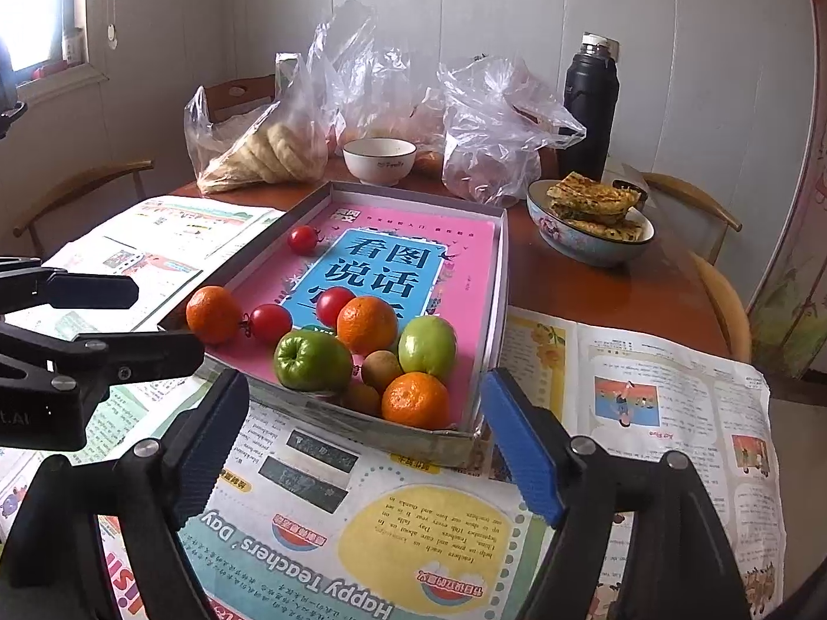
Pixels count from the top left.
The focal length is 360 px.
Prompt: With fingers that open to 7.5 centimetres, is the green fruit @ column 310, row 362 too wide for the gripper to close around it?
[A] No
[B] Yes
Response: A

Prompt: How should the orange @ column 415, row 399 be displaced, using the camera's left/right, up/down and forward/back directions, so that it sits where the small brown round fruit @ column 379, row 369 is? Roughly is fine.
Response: 2 centimetres left, 1 centimetre up, 3 centimetres forward

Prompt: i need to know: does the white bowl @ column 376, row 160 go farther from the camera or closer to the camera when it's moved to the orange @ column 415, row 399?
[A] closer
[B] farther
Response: A

